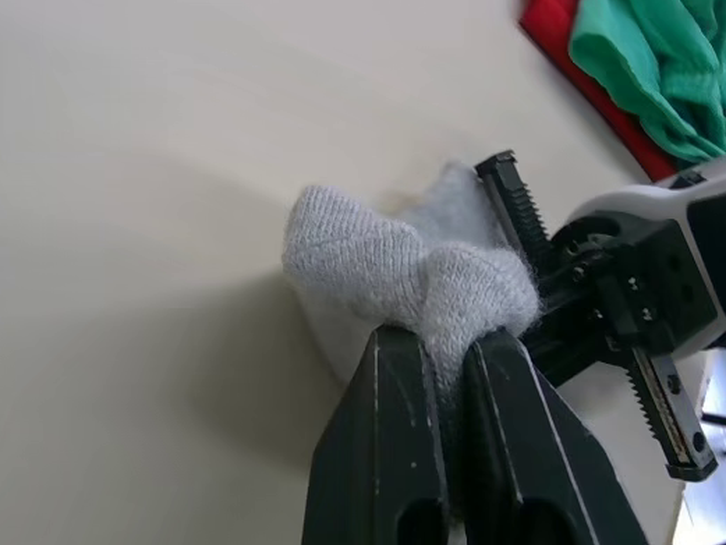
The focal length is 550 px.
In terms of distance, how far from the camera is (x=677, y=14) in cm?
38.5

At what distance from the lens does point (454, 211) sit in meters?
0.21

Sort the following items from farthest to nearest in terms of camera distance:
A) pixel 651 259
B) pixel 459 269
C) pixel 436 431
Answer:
pixel 651 259 > pixel 459 269 > pixel 436 431

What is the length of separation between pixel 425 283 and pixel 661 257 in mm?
112

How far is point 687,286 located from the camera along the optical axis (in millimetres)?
165

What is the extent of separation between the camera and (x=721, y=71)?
38.9 centimetres

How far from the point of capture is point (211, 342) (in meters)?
0.15

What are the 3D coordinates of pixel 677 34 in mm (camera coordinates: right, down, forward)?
(224, -169, 385)

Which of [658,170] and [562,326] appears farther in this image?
[658,170]

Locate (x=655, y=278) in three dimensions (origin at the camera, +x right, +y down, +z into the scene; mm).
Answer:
(91, 2, 168)

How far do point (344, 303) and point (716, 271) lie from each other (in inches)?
4.71

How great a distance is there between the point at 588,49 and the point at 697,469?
11.01 inches

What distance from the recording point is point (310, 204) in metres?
0.11

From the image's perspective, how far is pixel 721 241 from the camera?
0.15m

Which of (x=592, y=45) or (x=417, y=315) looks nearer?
(x=417, y=315)

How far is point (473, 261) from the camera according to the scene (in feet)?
0.30

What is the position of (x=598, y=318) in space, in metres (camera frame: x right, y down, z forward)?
(0.077, 0.015, 0.177)

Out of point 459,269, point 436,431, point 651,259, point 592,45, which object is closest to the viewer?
point 436,431

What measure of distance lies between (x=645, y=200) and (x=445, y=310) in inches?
5.09

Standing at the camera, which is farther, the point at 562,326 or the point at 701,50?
the point at 701,50

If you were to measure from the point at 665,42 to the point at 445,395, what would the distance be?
417mm

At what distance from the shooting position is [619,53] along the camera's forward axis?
0.34 m

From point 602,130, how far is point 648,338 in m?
0.25
